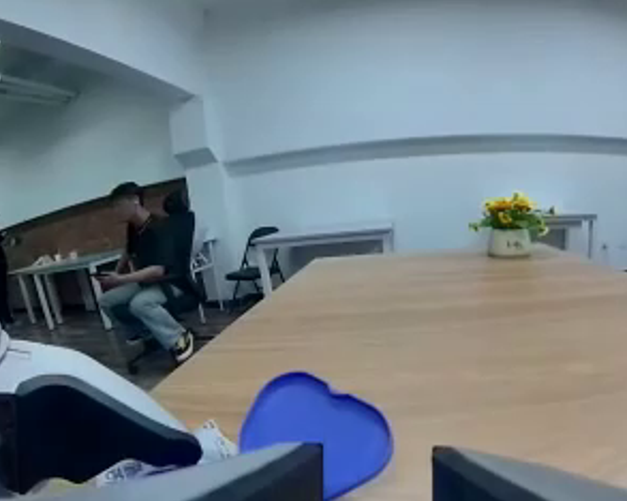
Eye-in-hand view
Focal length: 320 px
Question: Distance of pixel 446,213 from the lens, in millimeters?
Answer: 2779 mm

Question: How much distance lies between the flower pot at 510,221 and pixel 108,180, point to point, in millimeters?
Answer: 4081 mm

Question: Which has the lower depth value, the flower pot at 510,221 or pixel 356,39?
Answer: the flower pot at 510,221

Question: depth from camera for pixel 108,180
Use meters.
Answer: 3.538 m

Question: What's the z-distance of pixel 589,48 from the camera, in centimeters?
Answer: 208.0 cm

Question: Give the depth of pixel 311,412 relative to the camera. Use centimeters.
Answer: 18.3 cm

